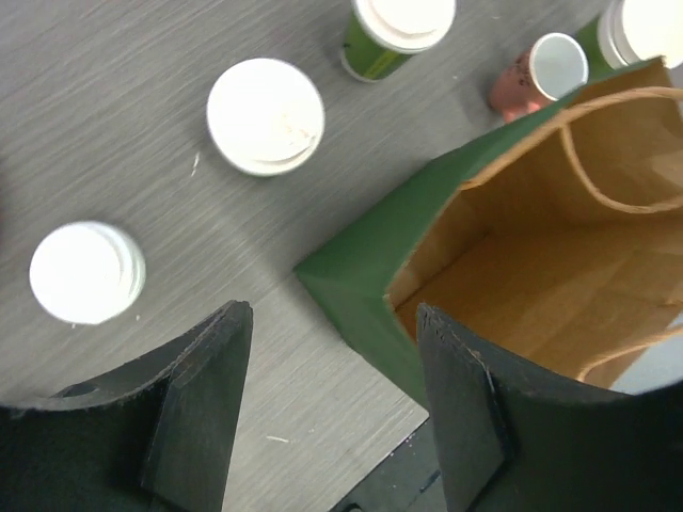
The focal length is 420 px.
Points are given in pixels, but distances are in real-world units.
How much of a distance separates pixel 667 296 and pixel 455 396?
0.656ft

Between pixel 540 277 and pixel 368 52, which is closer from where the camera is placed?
pixel 540 277

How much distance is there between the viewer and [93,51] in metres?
0.391

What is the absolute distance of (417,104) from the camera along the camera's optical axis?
1.558ft

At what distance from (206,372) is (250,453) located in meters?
0.378

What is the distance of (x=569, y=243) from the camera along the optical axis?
33.8cm

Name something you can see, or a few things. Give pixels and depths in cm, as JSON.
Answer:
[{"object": "white lid", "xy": [394, 30], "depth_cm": 34.4}, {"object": "pink mug", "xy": [539, 73], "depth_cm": 43.3}]

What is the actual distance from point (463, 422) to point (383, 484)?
42.5cm

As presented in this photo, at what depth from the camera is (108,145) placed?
1.294 ft

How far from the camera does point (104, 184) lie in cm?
39.4

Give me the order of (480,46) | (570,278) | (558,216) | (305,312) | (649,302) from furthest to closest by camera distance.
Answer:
(480,46) → (305,312) → (558,216) → (570,278) → (649,302)

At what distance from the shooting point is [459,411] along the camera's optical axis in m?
0.099

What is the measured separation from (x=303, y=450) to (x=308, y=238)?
0.225m

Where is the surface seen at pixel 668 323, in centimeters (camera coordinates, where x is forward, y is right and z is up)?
(21.7, 17.1, -3.4)

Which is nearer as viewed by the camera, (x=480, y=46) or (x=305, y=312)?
(x=305, y=312)

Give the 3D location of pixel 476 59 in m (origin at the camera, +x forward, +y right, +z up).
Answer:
(0.494, 0.159, 0.236)

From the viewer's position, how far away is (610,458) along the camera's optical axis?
5.0 centimetres

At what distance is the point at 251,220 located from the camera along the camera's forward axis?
428 millimetres
